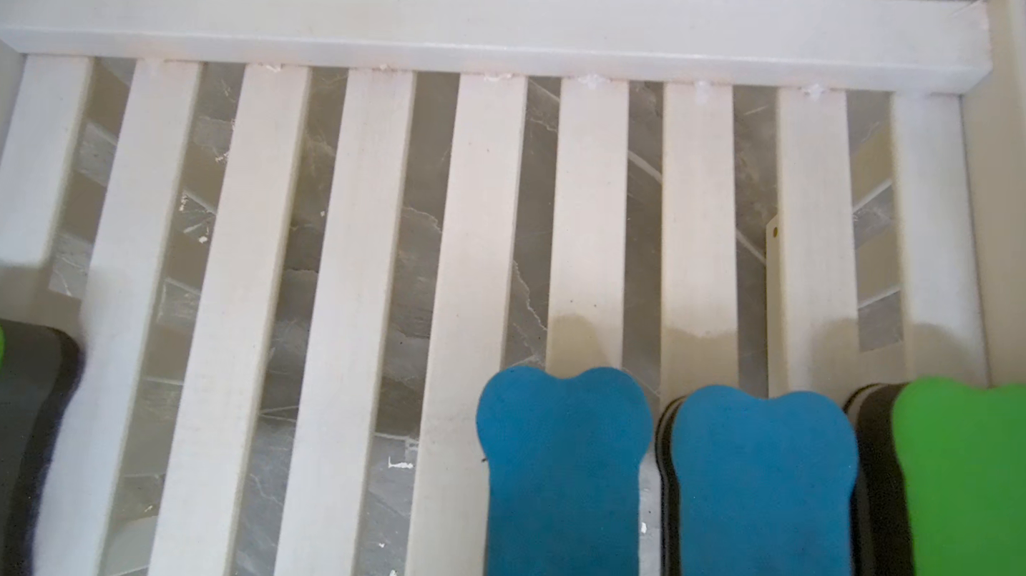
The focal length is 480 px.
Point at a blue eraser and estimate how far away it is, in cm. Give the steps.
Pixel: (559, 510)
Endpoints: (485, 563), (638, 563)
Apparent span = 638 - 485 = 153 px
Real span: about 3.0 cm
Depth = focal length * real span / apparent span = 480 * 3.0 / 153 = 9.4 cm
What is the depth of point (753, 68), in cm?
13.8
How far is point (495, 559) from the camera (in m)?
0.095
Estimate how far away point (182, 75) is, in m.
0.141
